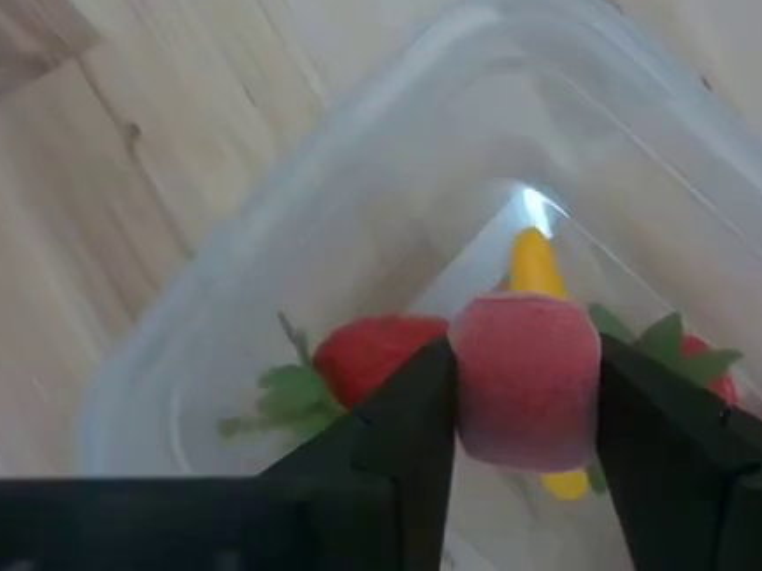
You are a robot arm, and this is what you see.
Taken left-right from the claw, the strawberries seen at [373, 357] are located 3.0 centimetres to the left.
The distance from the camera to the strawberries seen at [373, 357] comes out to 11.9 centimetres.
